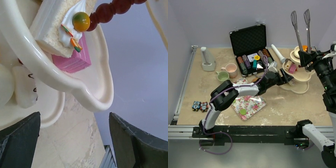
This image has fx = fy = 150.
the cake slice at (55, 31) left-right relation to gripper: left
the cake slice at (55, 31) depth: 0.103 m
